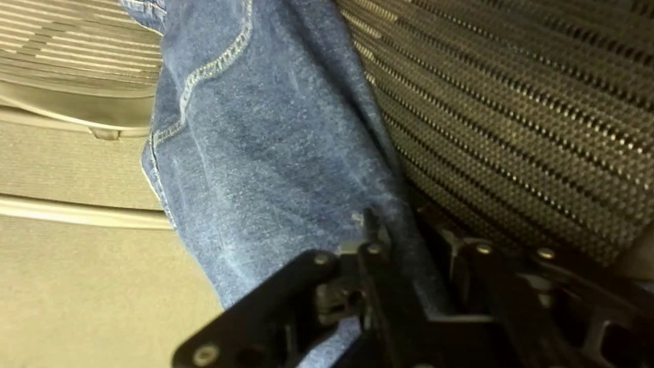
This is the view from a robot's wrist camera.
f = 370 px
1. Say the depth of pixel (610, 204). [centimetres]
10.8
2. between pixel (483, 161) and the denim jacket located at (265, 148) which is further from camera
denim jacket located at (265, 148)
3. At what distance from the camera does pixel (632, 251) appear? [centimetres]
10.5
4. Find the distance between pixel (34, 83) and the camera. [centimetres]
56.1
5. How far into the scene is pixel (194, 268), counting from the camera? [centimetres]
154.9
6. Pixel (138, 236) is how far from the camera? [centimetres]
140.3
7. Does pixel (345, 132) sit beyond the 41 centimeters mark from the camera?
no
